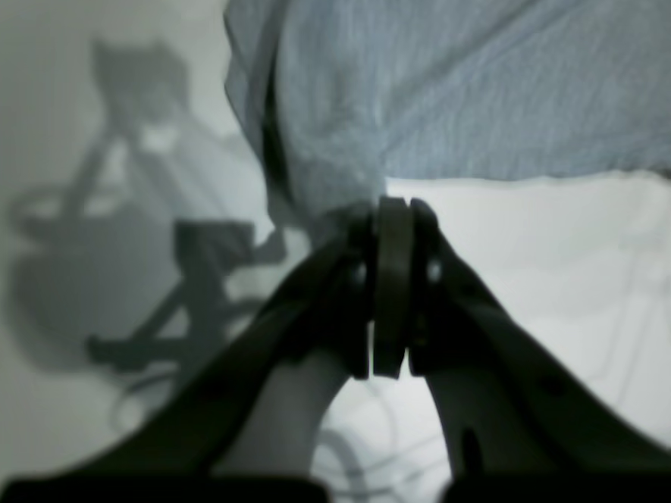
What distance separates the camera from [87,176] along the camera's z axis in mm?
242

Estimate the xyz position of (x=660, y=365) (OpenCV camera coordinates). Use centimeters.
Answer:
(26.3, 9.2, 30.1)

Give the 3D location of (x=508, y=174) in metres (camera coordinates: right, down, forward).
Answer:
(0.110, -0.049, 0.251)

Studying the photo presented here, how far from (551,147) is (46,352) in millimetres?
326

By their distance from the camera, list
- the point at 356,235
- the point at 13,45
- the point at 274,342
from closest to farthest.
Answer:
the point at 274,342
the point at 356,235
the point at 13,45

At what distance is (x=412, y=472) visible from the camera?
0.29 m

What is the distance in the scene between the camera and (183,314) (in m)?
0.26

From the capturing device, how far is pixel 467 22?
9.10 inches

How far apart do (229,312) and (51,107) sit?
0.14 m

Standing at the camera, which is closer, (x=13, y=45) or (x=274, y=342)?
(x=274, y=342)

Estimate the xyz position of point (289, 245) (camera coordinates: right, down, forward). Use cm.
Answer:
(-2.7, -0.3, 25.7)

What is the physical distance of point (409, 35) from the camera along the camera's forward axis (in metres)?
0.23

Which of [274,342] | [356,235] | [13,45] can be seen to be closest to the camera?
[274,342]

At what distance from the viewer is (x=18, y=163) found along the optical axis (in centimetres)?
23.7

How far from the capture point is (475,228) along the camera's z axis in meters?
0.27

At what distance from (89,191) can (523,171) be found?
0.25 m

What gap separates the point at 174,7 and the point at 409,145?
0.15 m

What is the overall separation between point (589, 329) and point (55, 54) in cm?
37.5

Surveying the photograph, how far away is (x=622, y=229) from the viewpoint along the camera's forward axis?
282 millimetres

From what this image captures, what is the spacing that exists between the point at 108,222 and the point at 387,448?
23.1cm

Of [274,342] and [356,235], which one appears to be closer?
[274,342]

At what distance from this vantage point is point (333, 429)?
0.932 feet
